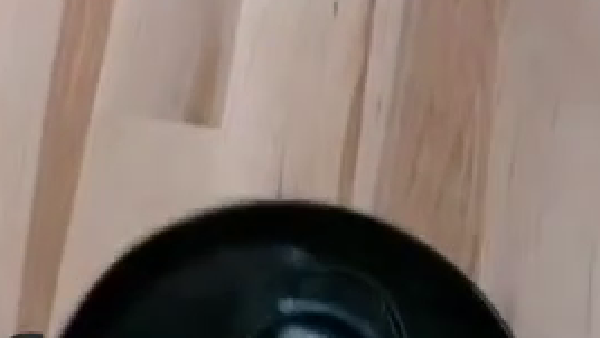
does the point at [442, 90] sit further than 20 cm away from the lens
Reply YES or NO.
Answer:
YES.
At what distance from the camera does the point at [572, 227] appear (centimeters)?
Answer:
It's roughly 25.4 cm from the lens.
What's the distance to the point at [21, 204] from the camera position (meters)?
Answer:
The depth is 0.226 m.
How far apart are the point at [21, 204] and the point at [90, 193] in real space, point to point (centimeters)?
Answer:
Approximately 2.3 cm.
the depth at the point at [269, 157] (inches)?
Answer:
Estimated at 9.6 in.
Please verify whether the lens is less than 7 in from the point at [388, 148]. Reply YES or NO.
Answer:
NO.
